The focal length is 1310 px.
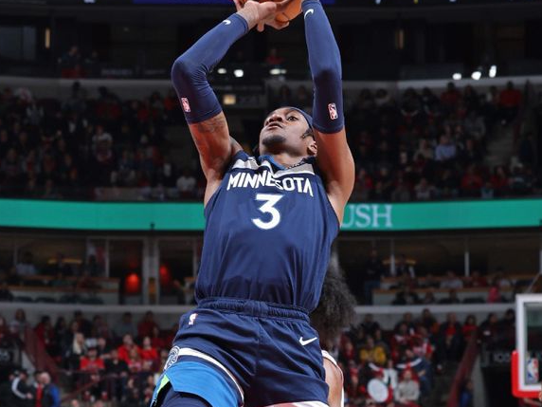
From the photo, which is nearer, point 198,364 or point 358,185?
point 198,364

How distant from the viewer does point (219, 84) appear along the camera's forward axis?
34.2 metres

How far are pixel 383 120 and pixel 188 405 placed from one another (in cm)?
2891

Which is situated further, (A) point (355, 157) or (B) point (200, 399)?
(A) point (355, 157)

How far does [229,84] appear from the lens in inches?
1347

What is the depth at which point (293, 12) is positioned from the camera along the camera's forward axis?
6250mm

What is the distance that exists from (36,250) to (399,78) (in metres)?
10.8

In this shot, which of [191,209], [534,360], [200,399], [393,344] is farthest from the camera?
[191,209]

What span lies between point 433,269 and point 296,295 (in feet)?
95.9

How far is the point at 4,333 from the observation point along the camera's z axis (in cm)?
2712

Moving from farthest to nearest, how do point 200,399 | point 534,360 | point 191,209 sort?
point 191,209
point 534,360
point 200,399

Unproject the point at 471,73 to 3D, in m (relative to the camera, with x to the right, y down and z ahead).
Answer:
(5.37, -3.48, 35.12)

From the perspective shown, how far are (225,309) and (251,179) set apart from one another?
2.14 ft

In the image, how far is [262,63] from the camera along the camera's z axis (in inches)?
1388

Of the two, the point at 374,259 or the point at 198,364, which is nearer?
the point at 198,364

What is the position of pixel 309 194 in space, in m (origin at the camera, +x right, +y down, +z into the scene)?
(0.17, -0.04, 5.67)

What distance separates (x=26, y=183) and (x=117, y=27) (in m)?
7.07

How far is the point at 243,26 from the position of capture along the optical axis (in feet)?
19.5

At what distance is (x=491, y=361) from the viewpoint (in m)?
27.1

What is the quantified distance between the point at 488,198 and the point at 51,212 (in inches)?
420

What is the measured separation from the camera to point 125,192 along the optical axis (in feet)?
106

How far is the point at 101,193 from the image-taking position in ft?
106

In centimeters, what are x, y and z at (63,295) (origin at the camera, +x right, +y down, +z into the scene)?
(-486, 216, 3056)
